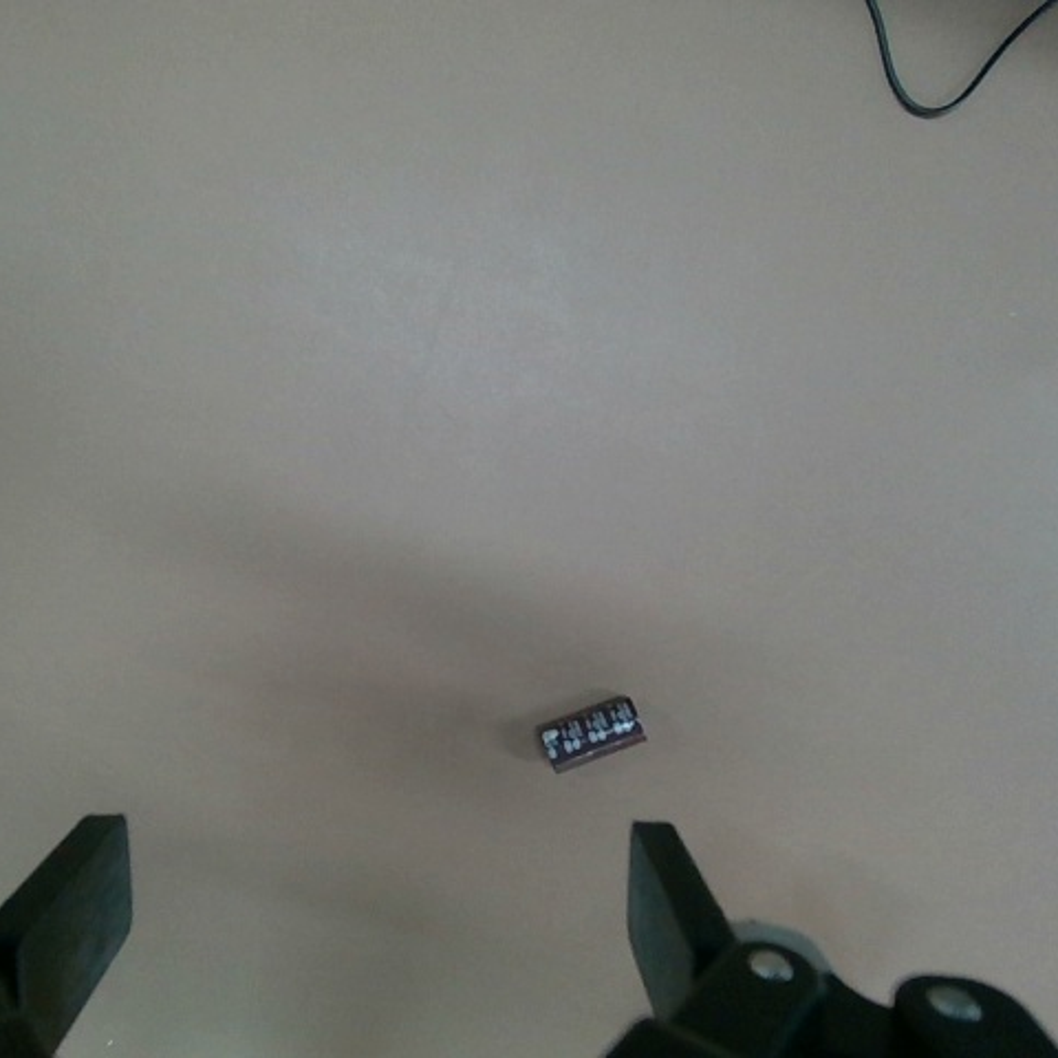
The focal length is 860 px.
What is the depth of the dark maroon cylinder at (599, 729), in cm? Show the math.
True size ≈ 6.3 cm
Edge pixels: (543, 751), (638, 715)
Apparent size = √((638 − 543)² + (751 − 715)²) = 102 px
Depth = focal length × true size / apparent size = 860 × 6.3 / 102 = 53.1 cm
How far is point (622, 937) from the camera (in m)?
0.573
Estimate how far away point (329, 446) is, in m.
0.534
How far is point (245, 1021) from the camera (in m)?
0.587
